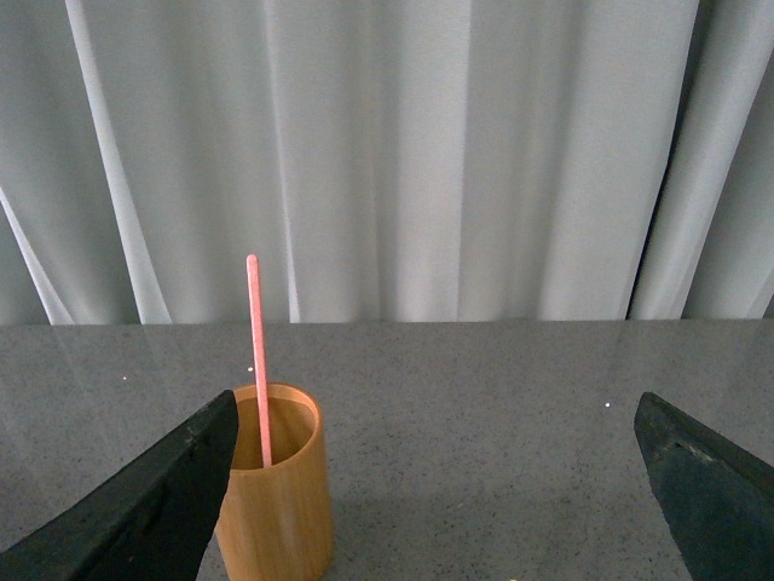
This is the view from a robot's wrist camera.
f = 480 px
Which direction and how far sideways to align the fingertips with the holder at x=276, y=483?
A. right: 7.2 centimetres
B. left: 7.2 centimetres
B. left: 7.2 centimetres

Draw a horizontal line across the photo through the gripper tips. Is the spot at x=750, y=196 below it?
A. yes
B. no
B. no

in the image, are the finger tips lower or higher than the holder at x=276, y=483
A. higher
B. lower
A. higher

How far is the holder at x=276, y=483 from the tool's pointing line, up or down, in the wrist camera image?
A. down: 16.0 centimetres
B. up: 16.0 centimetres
A. down: 16.0 centimetres

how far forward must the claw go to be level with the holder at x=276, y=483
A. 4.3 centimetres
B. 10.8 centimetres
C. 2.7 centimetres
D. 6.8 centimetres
B. 10.8 centimetres

